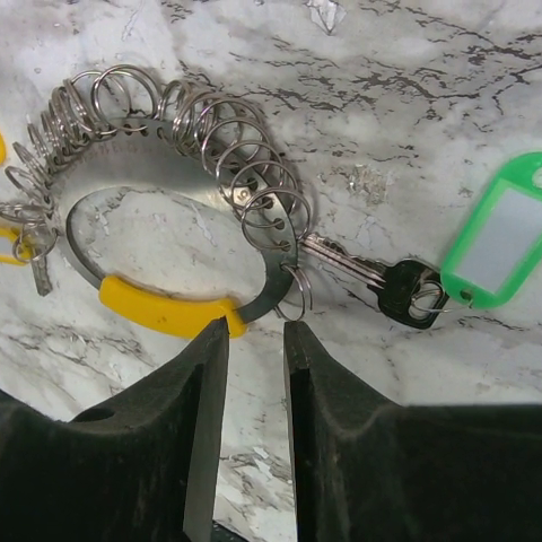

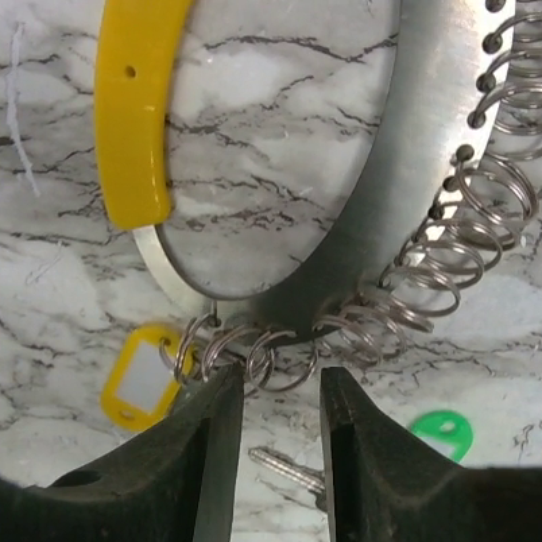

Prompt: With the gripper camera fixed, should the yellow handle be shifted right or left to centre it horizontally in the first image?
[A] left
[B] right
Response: [B] right

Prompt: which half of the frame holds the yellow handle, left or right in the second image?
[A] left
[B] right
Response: [A] left

